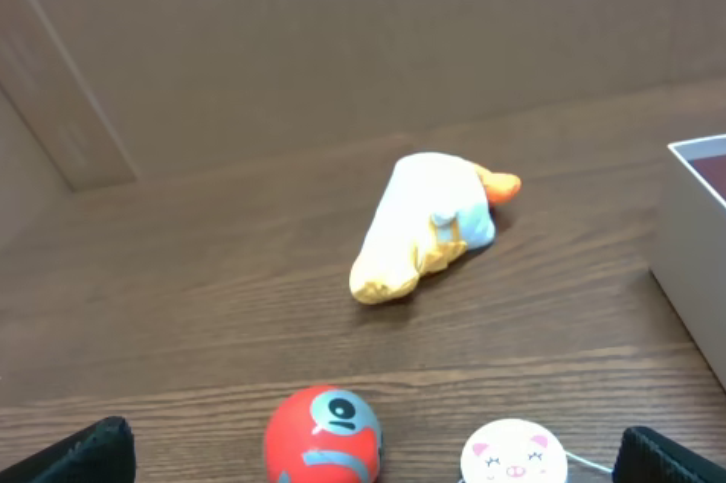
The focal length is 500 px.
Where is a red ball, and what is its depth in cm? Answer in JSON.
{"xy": [324, 448], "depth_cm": 21.9}
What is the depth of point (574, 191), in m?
0.425
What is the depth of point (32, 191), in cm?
64.0
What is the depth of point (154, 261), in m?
0.491
